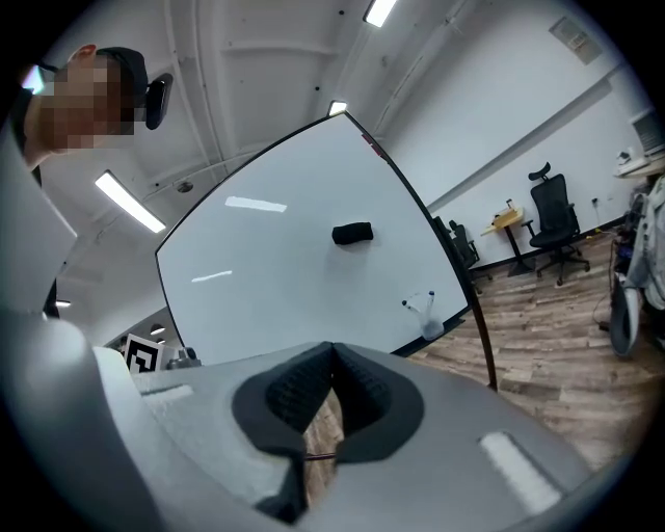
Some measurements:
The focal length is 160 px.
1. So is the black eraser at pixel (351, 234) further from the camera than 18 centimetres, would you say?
yes
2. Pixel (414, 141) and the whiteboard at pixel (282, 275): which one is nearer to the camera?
The closer one is the whiteboard at pixel (282, 275).
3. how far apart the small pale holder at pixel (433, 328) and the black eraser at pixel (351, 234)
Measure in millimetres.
Just about 384 millimetres.
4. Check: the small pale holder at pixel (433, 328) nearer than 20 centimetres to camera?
no
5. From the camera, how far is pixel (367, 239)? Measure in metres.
The depth is 0.453 metres.
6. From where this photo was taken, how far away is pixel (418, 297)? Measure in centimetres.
Somewhere near 45.4 centimetres.
